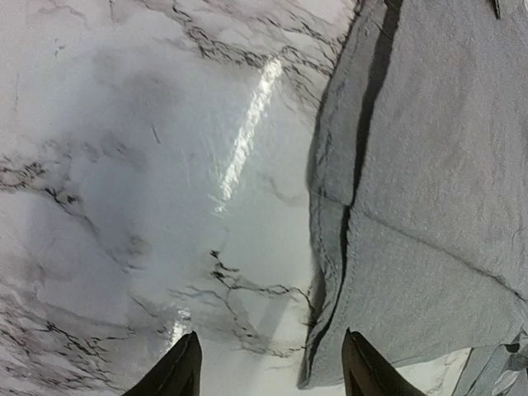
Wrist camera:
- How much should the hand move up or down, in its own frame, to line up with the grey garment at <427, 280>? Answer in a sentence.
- The TCP, moving up or down in the gripper's frame to center on the grey garment at <427, 280>, needs to go 0.032 metres down.
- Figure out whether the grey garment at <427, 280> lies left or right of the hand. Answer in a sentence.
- To reach the grey garment at <427, 280>, the hand has to go right.
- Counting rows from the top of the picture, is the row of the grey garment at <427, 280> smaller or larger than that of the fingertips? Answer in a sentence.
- The row number is smaller for the grey garment at <427, 280>.
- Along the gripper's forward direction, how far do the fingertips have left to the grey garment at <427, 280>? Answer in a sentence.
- Depth-wise, along the approach, the grey garment at <427, 280> lies in front of the fingers by 0.069 metres.
